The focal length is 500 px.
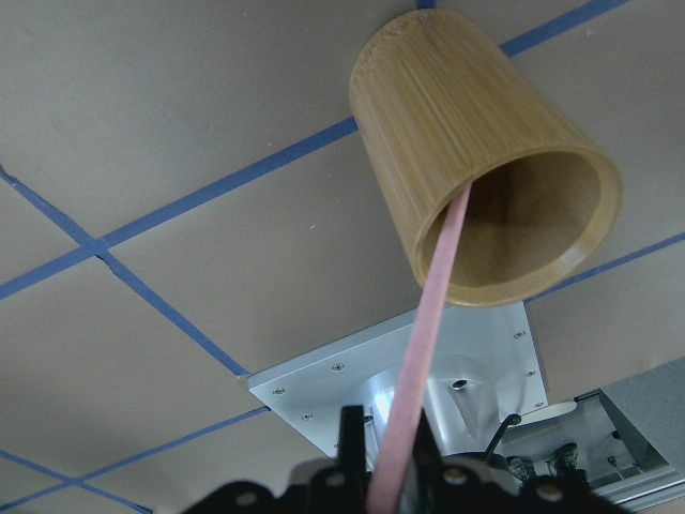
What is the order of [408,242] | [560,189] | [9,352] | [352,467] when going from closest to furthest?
[352,467]
[408,242]
[560,189]
[9,352]

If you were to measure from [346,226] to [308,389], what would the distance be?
7.43 inches

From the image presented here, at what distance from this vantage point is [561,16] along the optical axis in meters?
0.267

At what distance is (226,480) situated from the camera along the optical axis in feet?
1.940

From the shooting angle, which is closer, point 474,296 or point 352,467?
point 352,467

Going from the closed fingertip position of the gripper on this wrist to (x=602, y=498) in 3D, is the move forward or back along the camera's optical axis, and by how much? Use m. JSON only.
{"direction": "back", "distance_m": 0.056}

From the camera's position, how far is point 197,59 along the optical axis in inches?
9.73

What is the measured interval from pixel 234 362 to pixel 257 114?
0.236 metres

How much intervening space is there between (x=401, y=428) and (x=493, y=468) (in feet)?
1.128

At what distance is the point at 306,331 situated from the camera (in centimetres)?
42.0

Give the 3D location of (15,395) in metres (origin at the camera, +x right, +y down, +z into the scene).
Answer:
(-0.270, 0.114, 0.406)

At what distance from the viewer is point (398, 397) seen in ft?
0.439

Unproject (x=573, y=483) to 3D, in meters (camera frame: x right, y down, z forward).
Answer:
(0.050, 0.050, 0.109)

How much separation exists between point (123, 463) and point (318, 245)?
1.152 ft

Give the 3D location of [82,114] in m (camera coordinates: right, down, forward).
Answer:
(-0.135, -0.074, 0.255)

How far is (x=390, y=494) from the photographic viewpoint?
119 millimetres

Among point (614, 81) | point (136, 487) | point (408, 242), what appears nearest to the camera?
point (408, 242)

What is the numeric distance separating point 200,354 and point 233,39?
26.3cm

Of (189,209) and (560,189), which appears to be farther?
(189,209)

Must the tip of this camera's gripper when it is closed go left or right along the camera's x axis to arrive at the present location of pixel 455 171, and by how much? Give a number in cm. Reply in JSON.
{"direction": "right", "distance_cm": 2.6}

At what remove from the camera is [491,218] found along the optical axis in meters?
0.244

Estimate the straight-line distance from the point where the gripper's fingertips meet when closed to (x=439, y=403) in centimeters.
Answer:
29.6

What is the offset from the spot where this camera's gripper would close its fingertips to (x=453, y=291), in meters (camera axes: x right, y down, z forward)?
(0.035, -0.043, 0.052)

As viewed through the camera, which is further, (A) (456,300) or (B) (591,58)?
(B) (591,58)

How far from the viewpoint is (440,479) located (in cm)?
11.3

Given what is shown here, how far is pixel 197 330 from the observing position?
39.2 cm

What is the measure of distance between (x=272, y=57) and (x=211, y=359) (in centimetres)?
26.3
